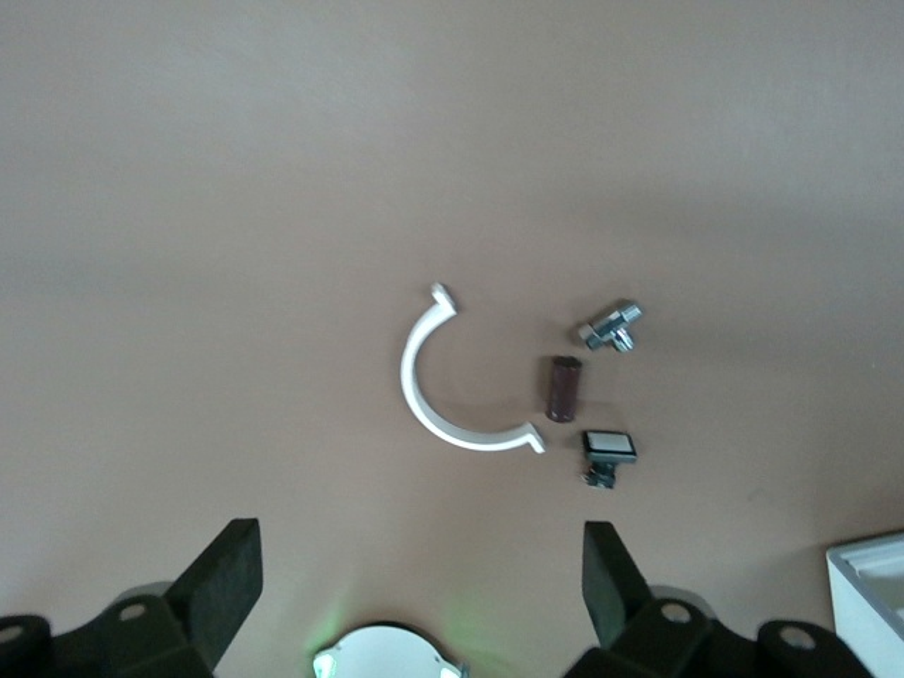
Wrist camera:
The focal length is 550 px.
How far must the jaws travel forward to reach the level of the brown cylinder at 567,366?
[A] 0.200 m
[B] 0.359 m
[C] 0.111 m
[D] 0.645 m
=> B
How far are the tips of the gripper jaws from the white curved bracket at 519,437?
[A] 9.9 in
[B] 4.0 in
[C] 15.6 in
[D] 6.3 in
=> C
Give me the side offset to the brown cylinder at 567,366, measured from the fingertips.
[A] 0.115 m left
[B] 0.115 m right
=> B
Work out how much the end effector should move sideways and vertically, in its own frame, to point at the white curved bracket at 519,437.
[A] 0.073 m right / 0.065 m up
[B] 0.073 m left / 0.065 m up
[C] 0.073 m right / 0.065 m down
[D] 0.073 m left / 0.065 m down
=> C
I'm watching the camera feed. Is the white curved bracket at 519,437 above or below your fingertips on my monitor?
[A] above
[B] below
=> A
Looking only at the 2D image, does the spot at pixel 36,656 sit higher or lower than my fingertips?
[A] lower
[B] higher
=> A
